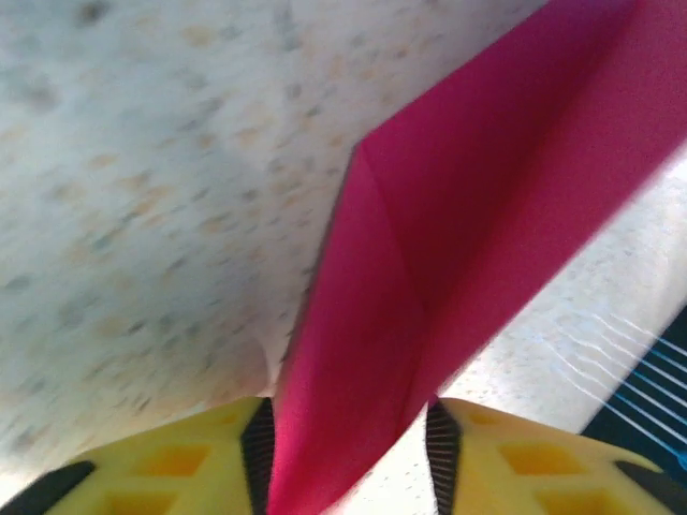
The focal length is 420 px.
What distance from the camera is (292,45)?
0.216 ft

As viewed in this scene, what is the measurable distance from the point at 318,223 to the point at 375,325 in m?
0.031

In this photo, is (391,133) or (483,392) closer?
(391,133)

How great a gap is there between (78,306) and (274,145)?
0.041 metres

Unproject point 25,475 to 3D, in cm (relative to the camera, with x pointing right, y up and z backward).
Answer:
(-5.7, -3.8, -7.4)

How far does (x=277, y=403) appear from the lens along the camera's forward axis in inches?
4.08

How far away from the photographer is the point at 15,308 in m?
0.060

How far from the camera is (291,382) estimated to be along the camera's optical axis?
0.334 feet

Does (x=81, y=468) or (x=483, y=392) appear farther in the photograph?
(x=483, y=392)

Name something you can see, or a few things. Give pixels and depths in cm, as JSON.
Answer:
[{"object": "table", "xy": [130, 161], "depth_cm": 6.0}, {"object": "paper", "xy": [483, 215], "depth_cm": 10.3}]

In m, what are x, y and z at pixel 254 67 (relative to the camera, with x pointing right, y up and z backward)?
(-0.014, 0.030, -0.064)

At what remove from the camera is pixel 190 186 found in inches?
2.63

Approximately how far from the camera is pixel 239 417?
3.09 inches

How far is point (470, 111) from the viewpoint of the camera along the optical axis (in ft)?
0.297

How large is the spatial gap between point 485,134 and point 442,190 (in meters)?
0.016

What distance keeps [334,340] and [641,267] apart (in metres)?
0.263

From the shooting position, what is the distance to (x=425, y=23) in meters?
0.079

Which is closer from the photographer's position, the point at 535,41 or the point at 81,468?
the point at 81,468
